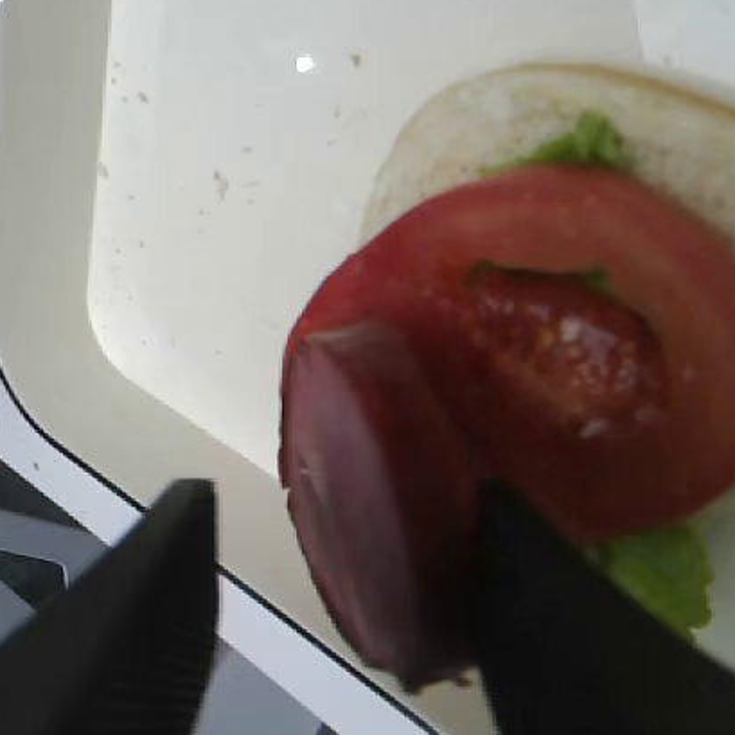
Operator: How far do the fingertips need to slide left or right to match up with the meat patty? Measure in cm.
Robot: Something like 0.4 centimeters to the right.
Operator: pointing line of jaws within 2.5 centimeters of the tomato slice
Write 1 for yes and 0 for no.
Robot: 0
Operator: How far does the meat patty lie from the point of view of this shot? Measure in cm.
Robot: 11.0 centimeters.
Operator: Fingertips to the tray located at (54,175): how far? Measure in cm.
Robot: About 13.2 centimeters.
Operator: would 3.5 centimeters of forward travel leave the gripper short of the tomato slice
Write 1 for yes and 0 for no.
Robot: 0
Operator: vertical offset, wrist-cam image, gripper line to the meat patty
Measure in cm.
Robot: Offset is 1.2 centimeters up.
